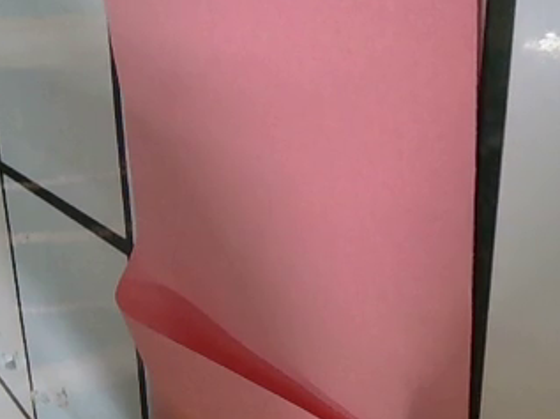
**Question:** I'd like the distance from the camera to the surface at (431,274).
**Answer:** 85 mm

**Question:** I'd like the distance from the camera to the surface at (108,274).
**Answer:** 180 mm

**Question:** I'd like the distance from the camera to the surface at (290,276).
**Answer:** 111 mm

**Question:** I'd like the distance from the camera to the surface at (41,69).
**Answer:** 192 mm

**Question:** I'd like the distance from the camera to the surface at (177,243).
**Answer:** 142 mm

**Question:** I'd like the distance from the camera to the surface at (66,205).
**Answer:** 197 mm

**Question:** What distance separates the surface at (382,327) from the camera?
**Answer:** 94 mm

